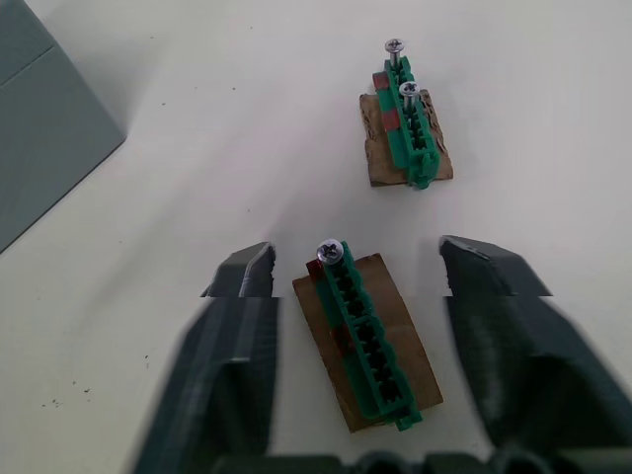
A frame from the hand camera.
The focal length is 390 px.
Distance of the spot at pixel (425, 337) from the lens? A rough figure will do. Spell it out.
Ten centimetres.
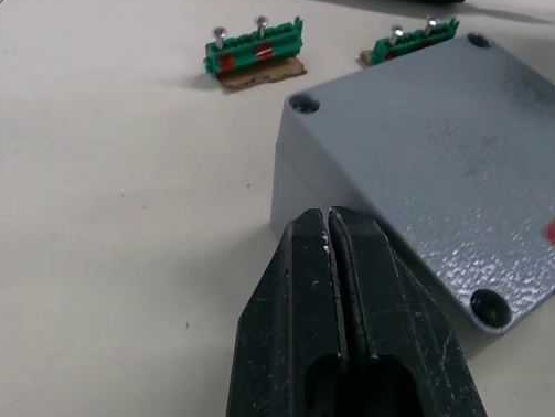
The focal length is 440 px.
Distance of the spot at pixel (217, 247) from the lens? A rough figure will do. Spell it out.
Fourteen centimetres.
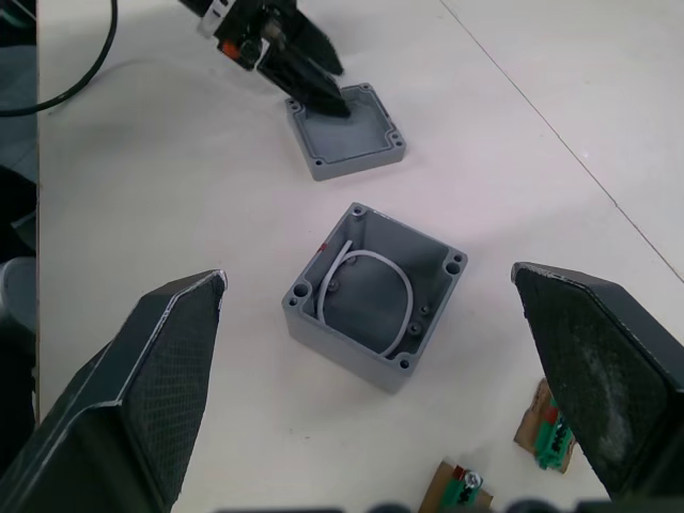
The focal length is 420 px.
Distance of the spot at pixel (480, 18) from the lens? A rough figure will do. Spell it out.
Forty-four centimetres.
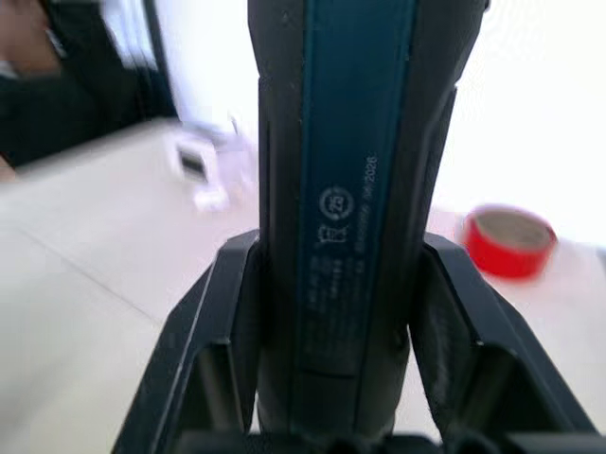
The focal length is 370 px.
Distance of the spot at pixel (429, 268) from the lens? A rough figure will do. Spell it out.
Seven centimetres.
